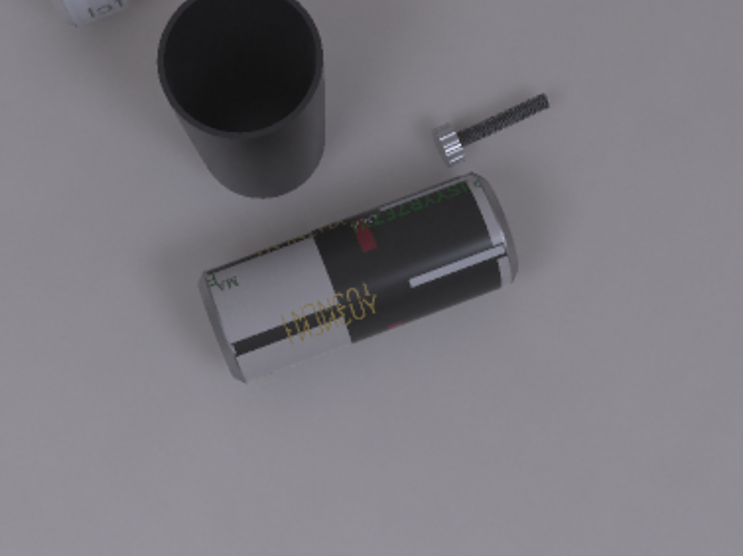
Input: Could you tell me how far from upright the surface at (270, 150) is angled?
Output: 2 deg.
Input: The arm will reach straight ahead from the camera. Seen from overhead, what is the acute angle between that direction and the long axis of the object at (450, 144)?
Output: 69 deg.
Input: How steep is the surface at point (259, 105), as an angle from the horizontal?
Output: 0 deg.
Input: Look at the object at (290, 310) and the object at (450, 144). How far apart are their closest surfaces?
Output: 1.4 centimeters.
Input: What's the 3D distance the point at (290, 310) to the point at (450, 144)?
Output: 11.4 centimeters.
